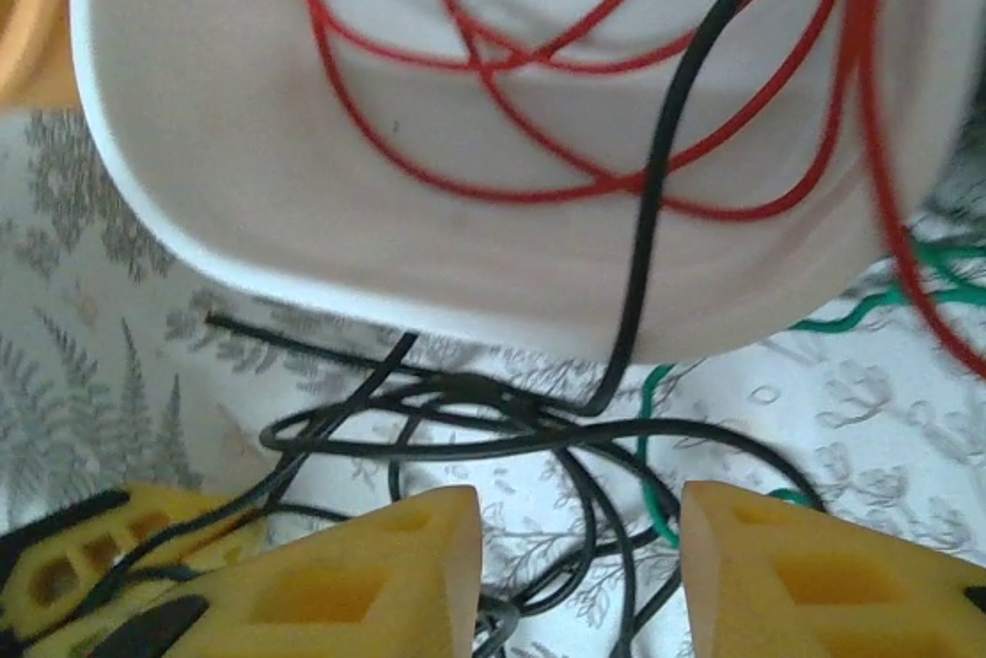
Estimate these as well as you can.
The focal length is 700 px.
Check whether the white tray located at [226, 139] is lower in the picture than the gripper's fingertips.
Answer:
No
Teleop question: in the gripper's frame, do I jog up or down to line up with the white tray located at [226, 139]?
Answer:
up
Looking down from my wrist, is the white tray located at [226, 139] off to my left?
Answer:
Yes
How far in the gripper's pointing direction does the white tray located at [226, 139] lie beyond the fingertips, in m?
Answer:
0.089
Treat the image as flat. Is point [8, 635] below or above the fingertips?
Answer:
Below
